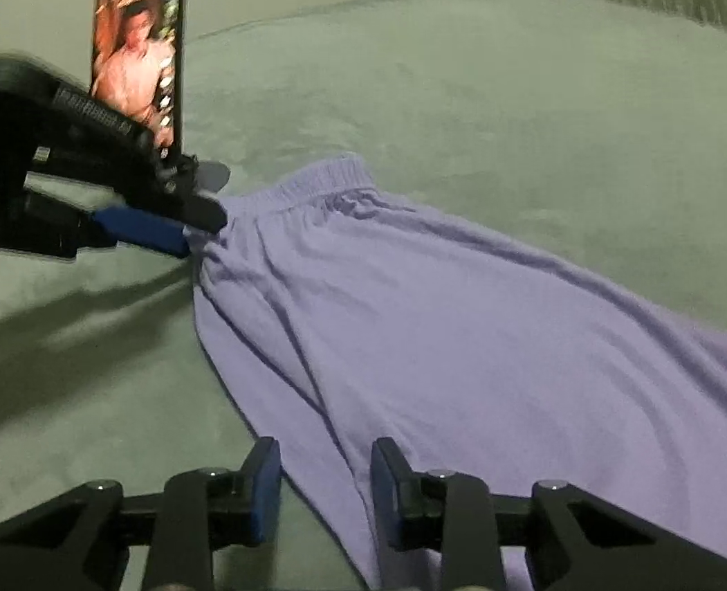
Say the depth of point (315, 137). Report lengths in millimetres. Approximately 462 mm.
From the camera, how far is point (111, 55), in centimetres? Its depth is about 32.6 cm.
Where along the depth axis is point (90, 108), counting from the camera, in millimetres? About 194 mm from the camera.
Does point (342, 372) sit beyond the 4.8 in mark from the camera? yep
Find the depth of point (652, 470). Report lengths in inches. 6.6 in, roughly.
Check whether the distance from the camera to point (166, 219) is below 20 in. yep
